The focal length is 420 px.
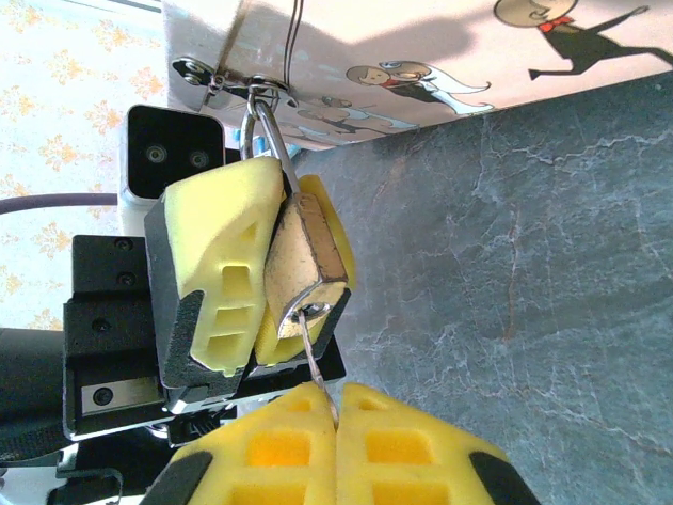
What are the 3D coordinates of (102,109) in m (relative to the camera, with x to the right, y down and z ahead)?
(-0.396, -0.242, 0.700)

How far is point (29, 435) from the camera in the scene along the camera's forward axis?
7.05 inches

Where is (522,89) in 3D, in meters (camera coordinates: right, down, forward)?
(0.049, -0.043, 0.109)

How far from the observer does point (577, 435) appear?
108mm

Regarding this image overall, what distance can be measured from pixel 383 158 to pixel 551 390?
13.8 centimetres

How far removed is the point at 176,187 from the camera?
0.385 ft

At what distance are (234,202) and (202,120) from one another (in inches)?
3.89

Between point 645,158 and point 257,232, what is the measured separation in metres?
0.09

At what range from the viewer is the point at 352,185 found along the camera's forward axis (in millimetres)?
251

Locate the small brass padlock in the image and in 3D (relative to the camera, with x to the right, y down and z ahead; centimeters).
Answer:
[303,263], at (-0.8, 0.2, 9.8)

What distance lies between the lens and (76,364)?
0.14m

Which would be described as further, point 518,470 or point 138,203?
point 138,203

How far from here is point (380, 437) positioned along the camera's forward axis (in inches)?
2.80

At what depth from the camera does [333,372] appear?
6.68 inches

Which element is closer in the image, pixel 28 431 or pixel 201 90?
pixel 201 90

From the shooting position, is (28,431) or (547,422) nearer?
(547,422)

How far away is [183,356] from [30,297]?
2.314ft

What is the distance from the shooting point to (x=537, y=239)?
0.403 ft

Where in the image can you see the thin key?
(317, 369)
